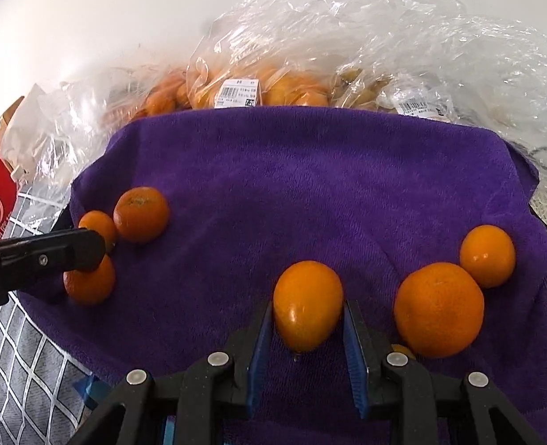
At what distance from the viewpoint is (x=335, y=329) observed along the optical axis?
0.120 metres

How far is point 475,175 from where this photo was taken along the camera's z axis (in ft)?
0.495

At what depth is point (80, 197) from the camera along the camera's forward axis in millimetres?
187

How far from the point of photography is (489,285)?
106 mm

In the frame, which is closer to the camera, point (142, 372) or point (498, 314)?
point (142, 372)

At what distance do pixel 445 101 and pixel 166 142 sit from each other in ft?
0.815

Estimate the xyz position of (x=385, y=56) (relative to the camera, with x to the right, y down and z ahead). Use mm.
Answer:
(102, -163, 213)

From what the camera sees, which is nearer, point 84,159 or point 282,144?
point 282,144

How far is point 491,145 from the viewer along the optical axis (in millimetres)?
142

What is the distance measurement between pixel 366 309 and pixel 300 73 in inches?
9.28

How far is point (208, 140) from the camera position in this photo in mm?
225

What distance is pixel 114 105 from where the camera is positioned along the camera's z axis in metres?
0.267

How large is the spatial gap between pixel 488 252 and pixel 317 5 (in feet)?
0.835

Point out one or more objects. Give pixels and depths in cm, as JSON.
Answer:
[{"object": "smooth orange fruit", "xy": [307, 300], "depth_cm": 10.6}, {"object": "purple towel", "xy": [302, 181], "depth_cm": 18.8}]

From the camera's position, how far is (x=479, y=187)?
147mm

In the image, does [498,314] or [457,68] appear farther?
[457,68]

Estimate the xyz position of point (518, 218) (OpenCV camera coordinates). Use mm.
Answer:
(134, -5, 105)

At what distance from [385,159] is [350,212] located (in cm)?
5.6
